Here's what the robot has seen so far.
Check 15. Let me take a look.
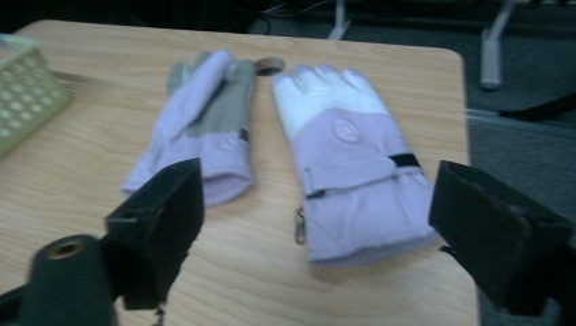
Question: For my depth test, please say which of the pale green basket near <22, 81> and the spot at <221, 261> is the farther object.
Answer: The pale green basket near <22, 81>

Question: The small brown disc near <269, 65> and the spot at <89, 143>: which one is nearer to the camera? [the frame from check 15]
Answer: The spot at <89, 143>

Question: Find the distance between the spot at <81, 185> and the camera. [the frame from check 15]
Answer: 30.7 cm

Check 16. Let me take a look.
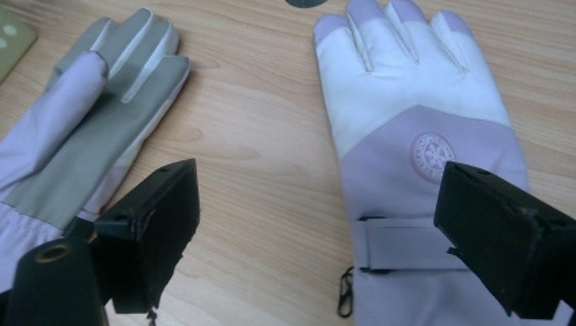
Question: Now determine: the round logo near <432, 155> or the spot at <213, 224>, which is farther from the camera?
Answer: The spot at <213, 224>

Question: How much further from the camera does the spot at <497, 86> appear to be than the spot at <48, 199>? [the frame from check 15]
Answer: 91.2 cm

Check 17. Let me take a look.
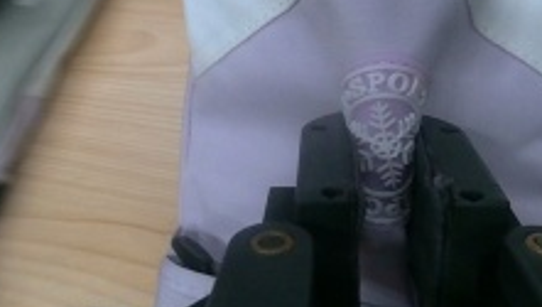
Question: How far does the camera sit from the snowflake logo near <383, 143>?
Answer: 9.0 cm

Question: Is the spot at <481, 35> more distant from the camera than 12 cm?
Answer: No

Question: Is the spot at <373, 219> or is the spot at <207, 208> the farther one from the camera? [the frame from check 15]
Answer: The spot at <207, 208>

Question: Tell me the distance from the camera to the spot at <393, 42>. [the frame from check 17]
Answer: 8.7 cm

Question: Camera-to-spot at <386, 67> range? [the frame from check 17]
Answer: 8.7 cm

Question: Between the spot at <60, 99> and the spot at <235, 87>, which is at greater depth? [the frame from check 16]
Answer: The spot at <235, 87>

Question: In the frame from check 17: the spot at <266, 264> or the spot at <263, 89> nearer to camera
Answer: The spot at <266, 264>

